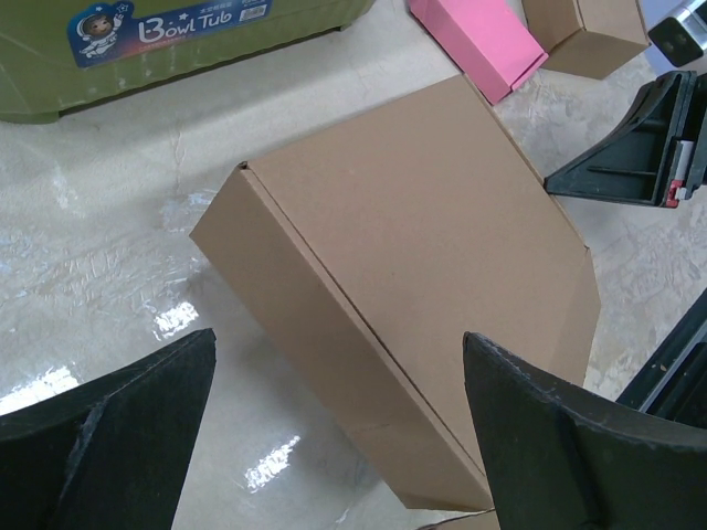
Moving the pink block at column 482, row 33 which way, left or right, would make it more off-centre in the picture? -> right
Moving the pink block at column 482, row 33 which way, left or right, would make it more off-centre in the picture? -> right
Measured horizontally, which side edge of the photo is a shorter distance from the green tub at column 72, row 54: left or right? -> left
